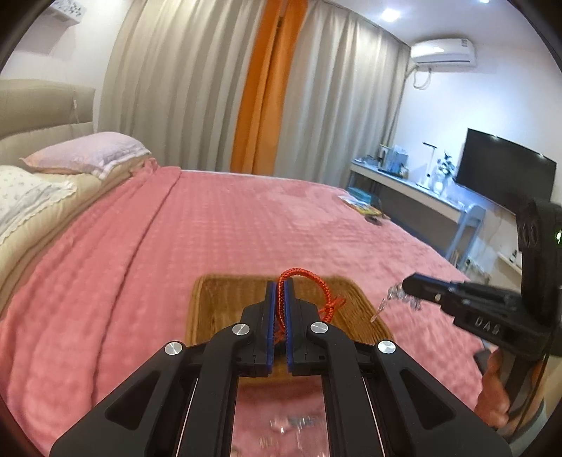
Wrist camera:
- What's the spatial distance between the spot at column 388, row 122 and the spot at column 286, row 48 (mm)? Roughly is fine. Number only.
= 1442
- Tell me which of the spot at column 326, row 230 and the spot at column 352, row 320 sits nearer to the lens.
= spot at column 352, row 320
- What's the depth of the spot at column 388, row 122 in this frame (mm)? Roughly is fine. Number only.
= 2102
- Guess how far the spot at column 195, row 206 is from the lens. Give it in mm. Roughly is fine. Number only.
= 737
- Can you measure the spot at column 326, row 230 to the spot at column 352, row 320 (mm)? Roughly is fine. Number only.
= 439
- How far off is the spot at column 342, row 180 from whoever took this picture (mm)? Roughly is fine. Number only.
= 2293
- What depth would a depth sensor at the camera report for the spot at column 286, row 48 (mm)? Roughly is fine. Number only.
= 1492
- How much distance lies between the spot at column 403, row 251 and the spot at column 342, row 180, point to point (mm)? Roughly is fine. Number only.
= 1724
